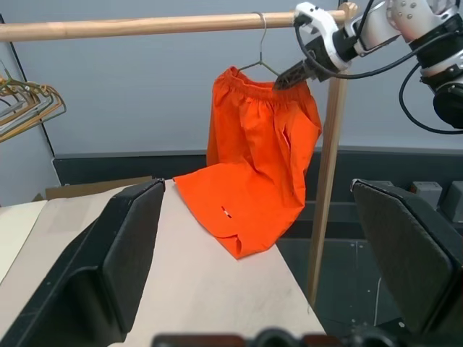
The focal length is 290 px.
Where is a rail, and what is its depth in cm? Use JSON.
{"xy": [145, 27], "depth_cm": 55.7}
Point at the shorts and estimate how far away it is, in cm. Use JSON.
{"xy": [253, 160], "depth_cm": 61.0}
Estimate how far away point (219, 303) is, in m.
0.359
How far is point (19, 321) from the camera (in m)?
0.054
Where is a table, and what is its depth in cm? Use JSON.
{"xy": [210, 290], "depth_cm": 37.7}
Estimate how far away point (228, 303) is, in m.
0.358
